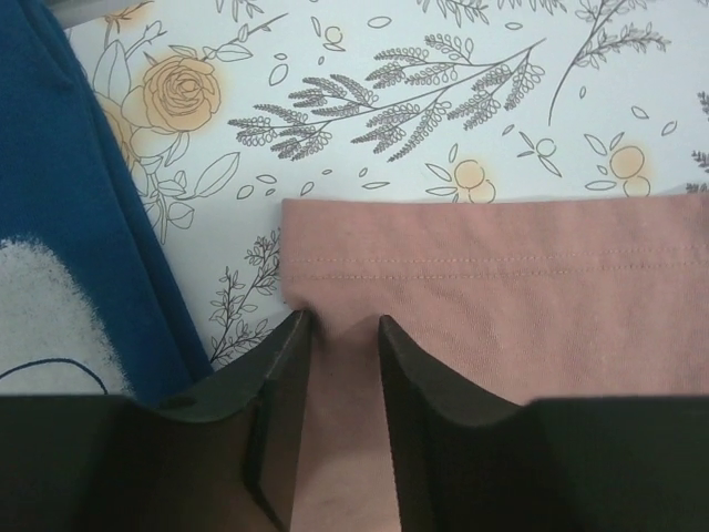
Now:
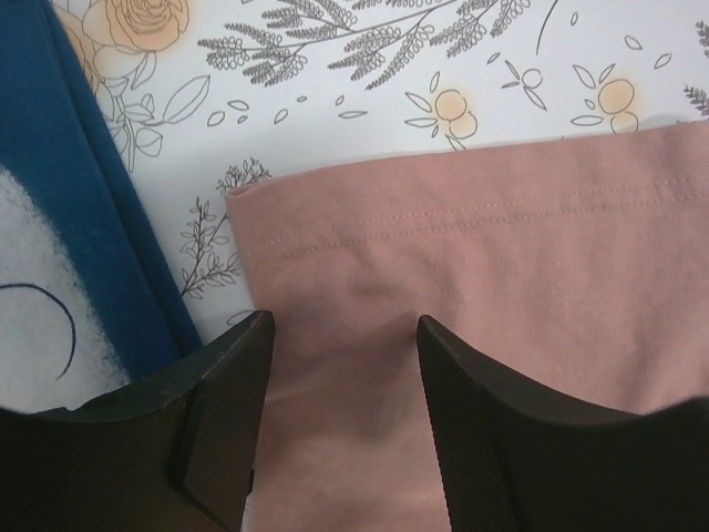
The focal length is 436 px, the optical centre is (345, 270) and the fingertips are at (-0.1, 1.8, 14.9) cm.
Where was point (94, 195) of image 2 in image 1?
[130, 269]
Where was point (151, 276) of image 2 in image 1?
[182, 346]
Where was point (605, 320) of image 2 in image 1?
[642, 378]
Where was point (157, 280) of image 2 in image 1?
[188, 348]
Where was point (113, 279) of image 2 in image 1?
[147, 352]
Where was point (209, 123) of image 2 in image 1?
[239, 196]
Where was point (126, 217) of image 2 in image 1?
[159, 289]
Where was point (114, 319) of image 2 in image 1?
[147, 392]
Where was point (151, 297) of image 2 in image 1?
[182, 367]
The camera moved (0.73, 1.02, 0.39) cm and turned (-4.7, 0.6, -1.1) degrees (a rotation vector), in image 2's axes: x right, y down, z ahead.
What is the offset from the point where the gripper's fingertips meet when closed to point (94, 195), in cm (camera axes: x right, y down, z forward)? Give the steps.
Match in image 1: (130, 269)
Lens distortion: small
Without the rotation = (130, 269) rotated by (4.7, -0.6, 1.1) degrees = (124, 229)
Disparity in y = 229 − 195 = 34 px
Pixels from centre = 229 − 270 = -41 px
Depth = (focal length × move down − pixels from centre × move ahead) ÷ disparity = (436 × 1.02 − (-41) × 0.39) ÷ 34 = (444.72 − (-15.99)) ÷ 34 = 460.71 ÷ 34 = 13.6 cm
Right of the camera = (x − centre x) × depth ÷ focal length = (94 − 345) × 13.6 ÷ 436 = -7.8 cm
Down from the camera = (y − centre y) × depth ÷ focal length = (195 − 270) × 13.6 ÷ 436 = -2.3 cm
Offset = (right, down, depth) − fingertips = (-7.8, -2.3, 13.6) − (-0.1, 1.8, 14.9) = (-7.7, -4.1, -1.3) cm
Is that point where the fingertips would close? no
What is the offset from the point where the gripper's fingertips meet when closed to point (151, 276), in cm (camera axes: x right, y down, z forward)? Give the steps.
Match in image 1: (182, 346)
Lens distortion: small
Without the rotation = (182, 346) rotated by (4.7, -0.6, 1.1) degrees = (177, 307)
Disparity in y = 307 − 276 = 31 px
Pixels from centre = 307 − 270 = 37 px
Depth = (focal length × move down − pixels from centre × move ahead) ÷ disparity = (436 × 1.02 − 37 × 0.39) ÷ 31 = (444.72 − 14.43) ÷ 31 = 430.29 ÷ 31 = 13.9 cm
Right of the camera = (x − centre x) × depth ÷ focal length = (151 − 345) × 13.9 ÷ 436 = -6.2 cm
Down from the camera = (y − centre y) × depth ÷ focal length = (276 − 270) × 13.9 ÷ 436 = 0.2 cm
Offset = (right, down, depth) − fingertips = (-6.2, 0.2, 13.9) − (-0.1, 1.8, 14.9) = (-6.1, -1.6, -1.0) cm
Is that point where the fingertips would close? no
